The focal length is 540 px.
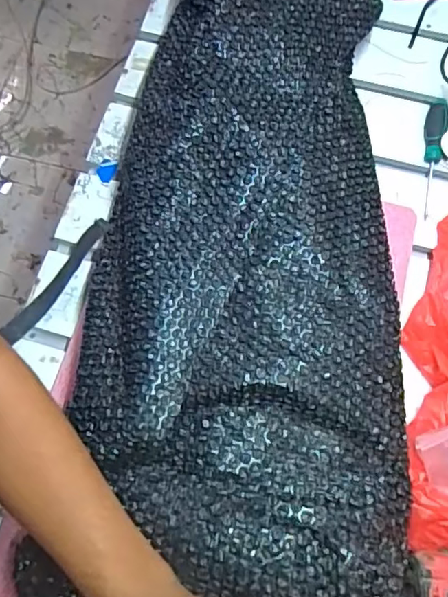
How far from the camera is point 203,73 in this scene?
0.561m

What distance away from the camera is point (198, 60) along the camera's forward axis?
22.24 inches

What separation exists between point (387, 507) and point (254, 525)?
123mm

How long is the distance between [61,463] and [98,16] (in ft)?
5.209

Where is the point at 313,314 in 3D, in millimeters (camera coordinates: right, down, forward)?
(87, 14, 530)

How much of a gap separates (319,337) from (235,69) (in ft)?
1.004

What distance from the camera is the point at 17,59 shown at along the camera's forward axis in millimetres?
1576

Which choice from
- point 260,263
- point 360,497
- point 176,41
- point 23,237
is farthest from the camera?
point 23,237

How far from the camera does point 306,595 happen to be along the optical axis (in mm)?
422

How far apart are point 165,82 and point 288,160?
0.172 meters

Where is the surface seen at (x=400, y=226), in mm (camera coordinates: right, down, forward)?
(206, -86, 624)

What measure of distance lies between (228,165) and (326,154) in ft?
0.359

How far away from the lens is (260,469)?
497 mm

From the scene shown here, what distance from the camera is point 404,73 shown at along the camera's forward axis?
2.229ft

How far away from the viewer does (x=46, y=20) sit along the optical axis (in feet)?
5.272

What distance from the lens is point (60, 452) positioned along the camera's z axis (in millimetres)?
424

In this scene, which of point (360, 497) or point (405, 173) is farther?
point (405, 173)

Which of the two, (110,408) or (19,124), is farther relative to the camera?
(19,124)

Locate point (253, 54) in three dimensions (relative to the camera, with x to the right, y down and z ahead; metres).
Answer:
(0.034, -0.277, 0.585)

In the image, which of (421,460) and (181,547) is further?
(421,460)

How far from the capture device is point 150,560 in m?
0.433

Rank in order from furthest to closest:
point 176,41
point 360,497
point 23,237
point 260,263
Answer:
point 23,237 > point 176,41 > point 260,263 > point 360,497

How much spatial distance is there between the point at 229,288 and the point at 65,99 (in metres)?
1.274
